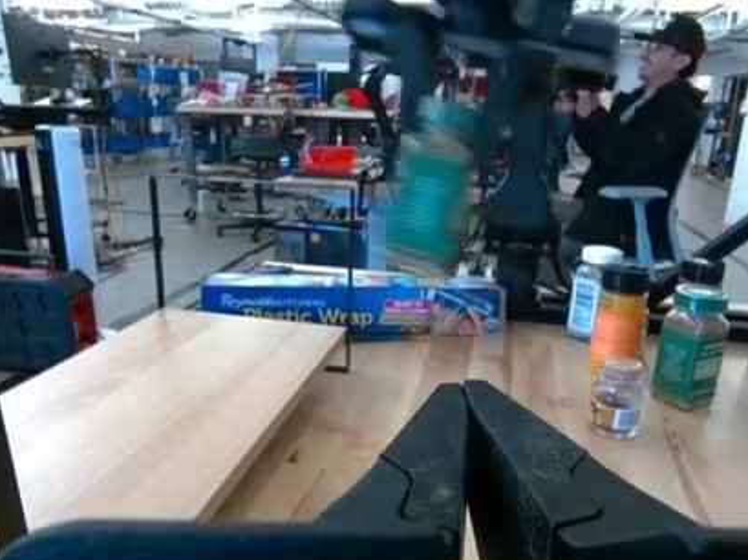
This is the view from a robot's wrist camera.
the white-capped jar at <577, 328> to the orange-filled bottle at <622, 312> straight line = 4.8 inches
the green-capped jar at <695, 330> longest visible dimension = 4.5 inches
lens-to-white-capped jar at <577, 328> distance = 27.5 inches
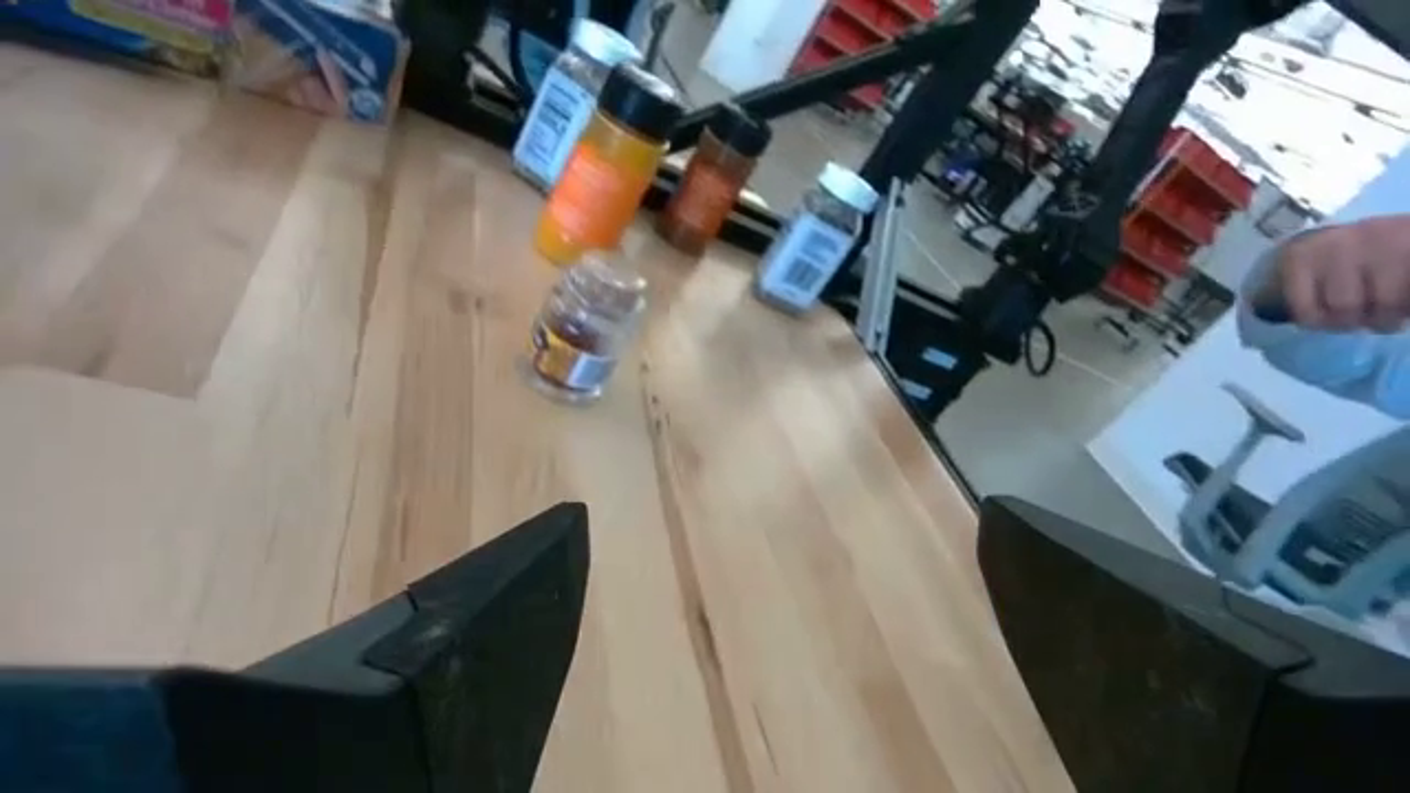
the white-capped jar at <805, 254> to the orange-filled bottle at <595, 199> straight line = 7.0 inches
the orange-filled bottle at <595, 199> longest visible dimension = 4.5 inches
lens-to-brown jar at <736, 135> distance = 19.6 inches
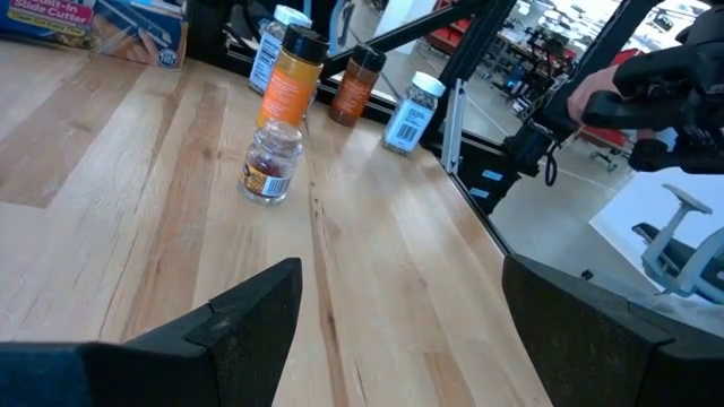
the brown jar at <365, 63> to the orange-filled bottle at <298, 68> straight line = 5.5 inches
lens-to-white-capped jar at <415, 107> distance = 18.9 inches
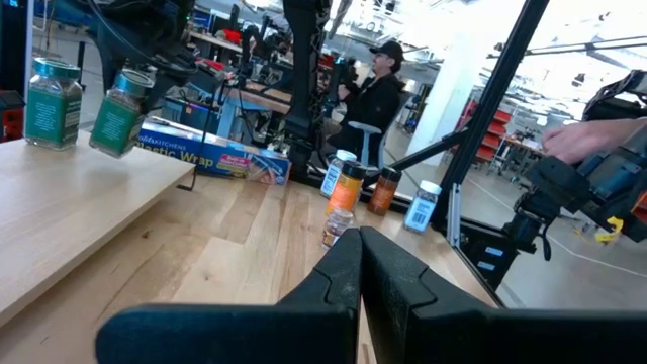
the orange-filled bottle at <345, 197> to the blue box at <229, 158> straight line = 9.5 inches
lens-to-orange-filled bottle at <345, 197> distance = 24.2 inches
